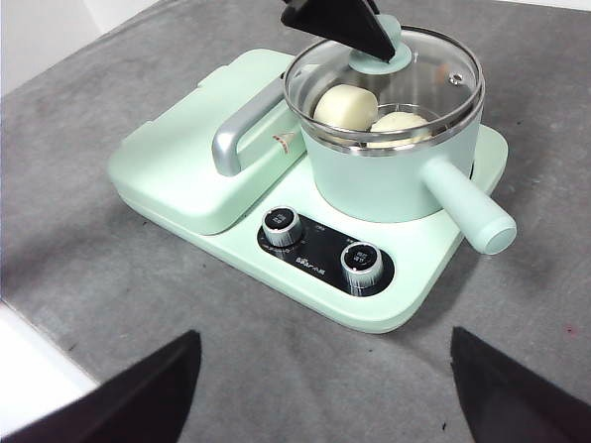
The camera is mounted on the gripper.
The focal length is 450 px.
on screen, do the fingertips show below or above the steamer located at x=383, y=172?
Below
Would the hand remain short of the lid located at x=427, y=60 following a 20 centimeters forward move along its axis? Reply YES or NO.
YES
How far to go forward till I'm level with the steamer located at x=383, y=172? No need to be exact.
Roughly 24 centimeters
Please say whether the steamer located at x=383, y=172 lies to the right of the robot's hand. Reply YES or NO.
YES
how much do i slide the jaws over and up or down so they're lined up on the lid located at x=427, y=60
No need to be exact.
9 centimeters to the right / 7 centimeters up
